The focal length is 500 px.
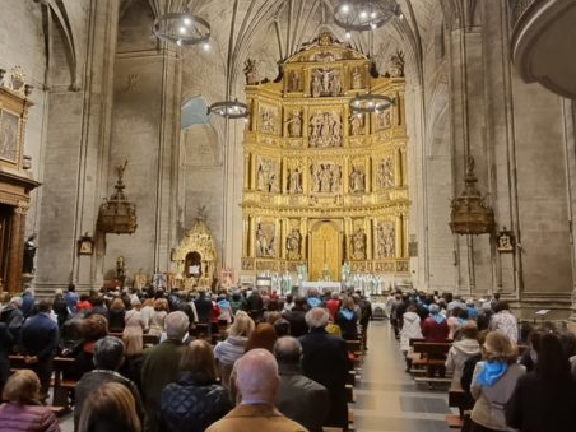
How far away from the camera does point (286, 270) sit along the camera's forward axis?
26.7 m

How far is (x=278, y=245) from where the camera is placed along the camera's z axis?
27115mm

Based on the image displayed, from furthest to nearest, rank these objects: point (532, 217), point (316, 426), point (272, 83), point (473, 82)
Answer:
point (272, 83), point (473, 82), point (532, 217), point (316, 426)

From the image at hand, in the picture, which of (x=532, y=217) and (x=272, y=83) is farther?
(x=272, y=83)

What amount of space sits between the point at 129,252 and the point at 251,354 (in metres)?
16.8

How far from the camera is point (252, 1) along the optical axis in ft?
85.0

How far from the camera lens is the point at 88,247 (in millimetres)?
13468

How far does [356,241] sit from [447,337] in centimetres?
1920

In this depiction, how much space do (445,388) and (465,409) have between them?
3.06 meters

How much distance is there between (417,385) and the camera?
785 cm

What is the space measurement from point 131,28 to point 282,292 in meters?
13.1

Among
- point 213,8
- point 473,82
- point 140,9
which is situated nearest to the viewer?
point 473,82

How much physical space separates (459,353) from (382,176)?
75.1ft

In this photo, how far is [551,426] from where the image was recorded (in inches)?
108

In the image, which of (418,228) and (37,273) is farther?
(418,228)

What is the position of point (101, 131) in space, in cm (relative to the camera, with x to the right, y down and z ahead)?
(-536, -230, 1453)

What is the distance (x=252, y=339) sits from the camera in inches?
154

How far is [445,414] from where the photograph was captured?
6164 millimetres

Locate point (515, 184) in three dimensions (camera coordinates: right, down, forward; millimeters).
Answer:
(4907, -607, 11199)

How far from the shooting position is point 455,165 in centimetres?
1637

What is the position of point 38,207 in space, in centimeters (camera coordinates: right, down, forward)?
(-724, -18, 1441)

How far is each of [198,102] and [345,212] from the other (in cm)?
970

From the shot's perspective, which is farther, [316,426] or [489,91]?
[489,91]
